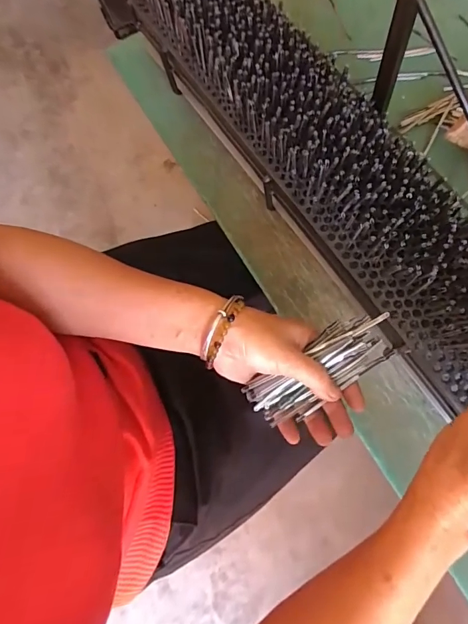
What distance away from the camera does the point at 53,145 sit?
136.4 cm

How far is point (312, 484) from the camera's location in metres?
1.008

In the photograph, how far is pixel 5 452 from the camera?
26.7cm

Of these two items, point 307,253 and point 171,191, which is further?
point 171,191

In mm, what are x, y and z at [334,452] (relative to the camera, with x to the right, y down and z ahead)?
(259, 320, 998)

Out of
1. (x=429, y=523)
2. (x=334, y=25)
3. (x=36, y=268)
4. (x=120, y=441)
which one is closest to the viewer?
(x=429, y=523)

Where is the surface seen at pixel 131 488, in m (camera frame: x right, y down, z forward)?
(-0.086, 0.153, 0.419)

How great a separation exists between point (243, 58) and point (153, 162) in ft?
2.975

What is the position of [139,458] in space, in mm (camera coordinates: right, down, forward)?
(-80, 127, 419)

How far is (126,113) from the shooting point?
123.8 centimetres

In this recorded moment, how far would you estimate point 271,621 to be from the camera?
321mm

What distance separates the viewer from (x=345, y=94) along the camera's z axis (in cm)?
36.0

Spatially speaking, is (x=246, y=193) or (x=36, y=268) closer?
(x=36, y=268)

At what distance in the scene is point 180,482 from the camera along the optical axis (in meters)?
0.458

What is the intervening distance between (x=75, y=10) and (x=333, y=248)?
1.623 m

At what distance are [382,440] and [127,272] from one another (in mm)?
301

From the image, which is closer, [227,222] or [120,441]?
[120,441]

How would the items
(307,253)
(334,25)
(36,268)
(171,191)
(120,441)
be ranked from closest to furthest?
1. (36,268)
2. (120,441)
3. (307,253)
4. (334,25)
5. (171,191)

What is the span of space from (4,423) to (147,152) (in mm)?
1126

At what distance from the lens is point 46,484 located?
0.282m

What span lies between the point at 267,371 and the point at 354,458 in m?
0.756

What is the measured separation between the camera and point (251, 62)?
0.382m

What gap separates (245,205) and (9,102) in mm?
1367
